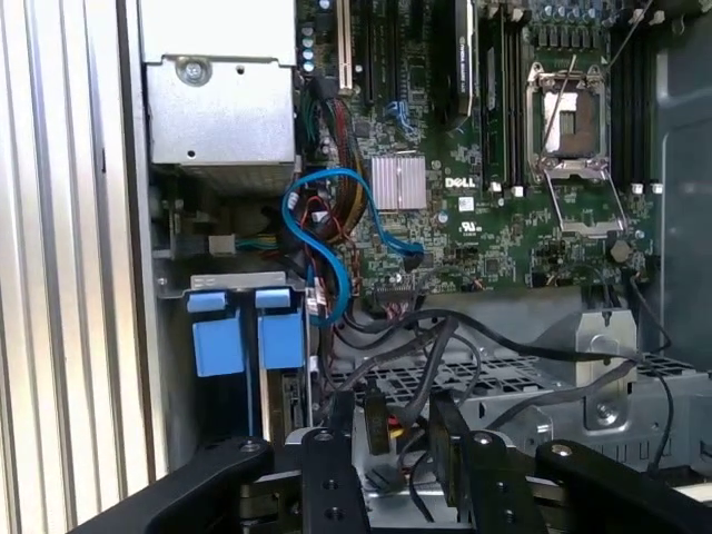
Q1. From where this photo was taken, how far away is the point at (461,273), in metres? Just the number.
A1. 0.373

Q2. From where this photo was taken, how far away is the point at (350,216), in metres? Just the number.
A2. 0.295

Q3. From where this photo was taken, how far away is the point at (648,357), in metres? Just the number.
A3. 0.382

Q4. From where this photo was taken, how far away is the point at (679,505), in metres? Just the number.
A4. 0.084

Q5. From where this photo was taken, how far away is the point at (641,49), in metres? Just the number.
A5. 0.384

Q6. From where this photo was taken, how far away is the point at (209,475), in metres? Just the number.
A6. 0.093

